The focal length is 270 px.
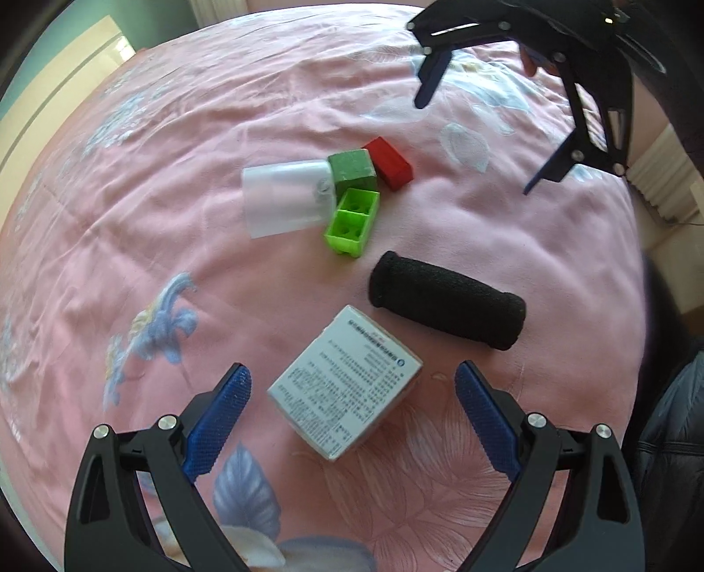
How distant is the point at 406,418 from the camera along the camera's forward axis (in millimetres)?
137

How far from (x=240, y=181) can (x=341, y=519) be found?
25.3 cm

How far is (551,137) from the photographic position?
197 mm

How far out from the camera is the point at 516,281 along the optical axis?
0.521 feet

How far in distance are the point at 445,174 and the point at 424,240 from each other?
0.07 m

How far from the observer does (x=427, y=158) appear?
19.8cm

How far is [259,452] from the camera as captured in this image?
0.432ft

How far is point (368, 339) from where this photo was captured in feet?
0.37

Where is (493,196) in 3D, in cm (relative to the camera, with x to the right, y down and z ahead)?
(11.1, -7.6, 18.6)

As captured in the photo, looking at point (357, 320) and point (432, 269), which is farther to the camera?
point (432, 269)

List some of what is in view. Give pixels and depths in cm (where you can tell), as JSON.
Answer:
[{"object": "clear cup", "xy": [286, 198]}, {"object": "black roll", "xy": [447, 302], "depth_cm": 13.1}, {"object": "pink bed", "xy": [132, 211], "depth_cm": 19.7}, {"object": "white box", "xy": [346, 383], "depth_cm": 10.6}]

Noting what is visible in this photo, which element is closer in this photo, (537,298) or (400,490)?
(400,490)

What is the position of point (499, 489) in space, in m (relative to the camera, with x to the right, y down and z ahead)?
(0.088, 0.120, 0.114)

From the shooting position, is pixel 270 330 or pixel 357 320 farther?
pixel 270 330

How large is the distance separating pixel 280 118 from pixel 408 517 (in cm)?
33.9

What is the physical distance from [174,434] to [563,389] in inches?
7.98

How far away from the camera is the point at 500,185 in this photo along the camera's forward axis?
188 millimetres

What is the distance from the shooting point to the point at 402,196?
19.0cm
